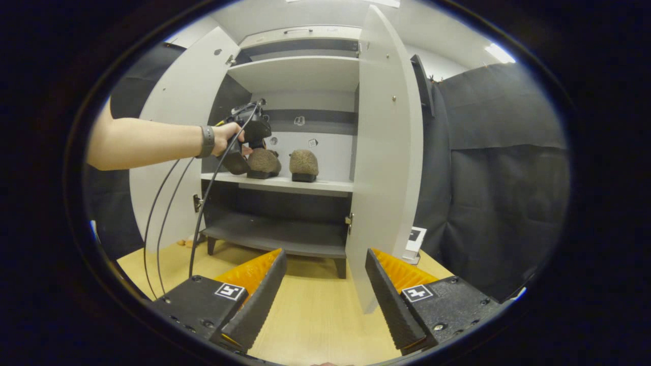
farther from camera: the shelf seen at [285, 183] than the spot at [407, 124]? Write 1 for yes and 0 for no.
1
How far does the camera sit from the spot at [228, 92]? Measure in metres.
0.430 metres
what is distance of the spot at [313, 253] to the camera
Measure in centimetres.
37.1 centimetres
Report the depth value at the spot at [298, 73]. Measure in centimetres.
45.1 centimetres
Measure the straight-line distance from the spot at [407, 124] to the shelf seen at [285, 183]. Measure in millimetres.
313 millimetres
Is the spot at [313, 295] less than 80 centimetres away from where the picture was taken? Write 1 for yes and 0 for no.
1
